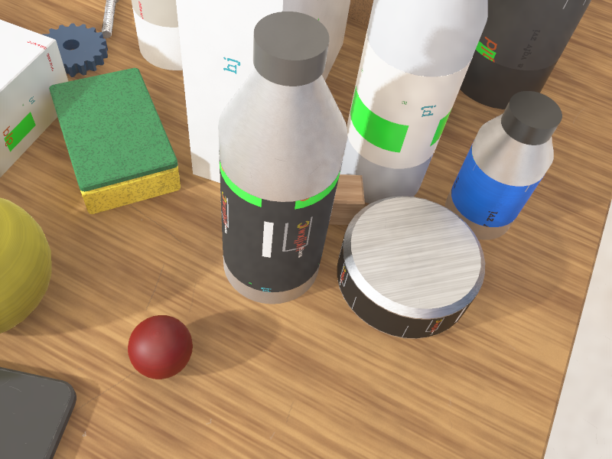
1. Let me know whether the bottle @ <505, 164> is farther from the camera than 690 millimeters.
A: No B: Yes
A
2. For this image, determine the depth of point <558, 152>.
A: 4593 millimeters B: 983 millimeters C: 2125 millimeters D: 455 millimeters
D
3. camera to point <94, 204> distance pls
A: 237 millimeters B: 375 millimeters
B
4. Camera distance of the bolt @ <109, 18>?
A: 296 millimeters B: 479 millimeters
B
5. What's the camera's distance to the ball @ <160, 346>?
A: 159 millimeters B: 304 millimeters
B
